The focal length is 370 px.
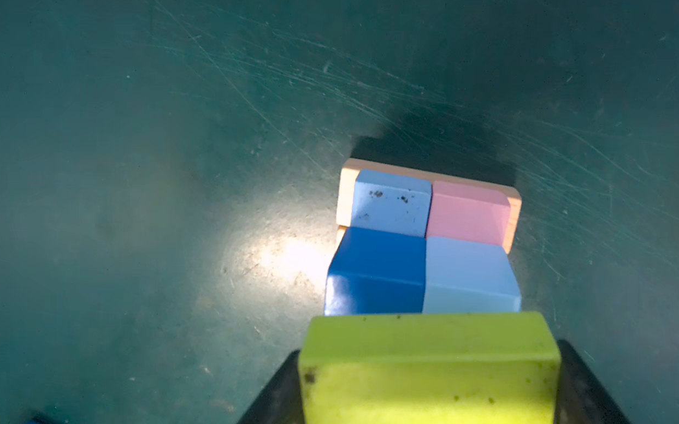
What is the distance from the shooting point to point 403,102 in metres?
0.149

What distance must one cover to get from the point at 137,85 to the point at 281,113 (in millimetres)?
63

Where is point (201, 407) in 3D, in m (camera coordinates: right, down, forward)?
(-0.071, 0.098, 0.240)

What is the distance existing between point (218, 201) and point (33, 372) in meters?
0.153

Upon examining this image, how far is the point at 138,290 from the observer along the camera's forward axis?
0.218 m

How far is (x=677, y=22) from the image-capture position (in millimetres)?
111

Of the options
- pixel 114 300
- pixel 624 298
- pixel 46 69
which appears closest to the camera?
pixel 624 298

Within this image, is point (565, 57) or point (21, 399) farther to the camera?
point (21, 399)

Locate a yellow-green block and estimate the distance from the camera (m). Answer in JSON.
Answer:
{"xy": [430, 386], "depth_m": 0.087}

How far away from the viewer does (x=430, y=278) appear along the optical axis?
116 millimetres

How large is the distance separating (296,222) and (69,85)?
112 mm

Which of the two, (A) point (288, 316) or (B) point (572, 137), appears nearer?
(B) point (572, 137)

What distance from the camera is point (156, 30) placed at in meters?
0.163

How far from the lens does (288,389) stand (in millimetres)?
85

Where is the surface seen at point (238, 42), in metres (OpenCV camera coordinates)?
(-0.040, -0.067, 0.157)

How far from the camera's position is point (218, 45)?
159 millimetres

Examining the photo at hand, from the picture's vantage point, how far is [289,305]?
0.660 feet

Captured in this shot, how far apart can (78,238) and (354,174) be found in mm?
146
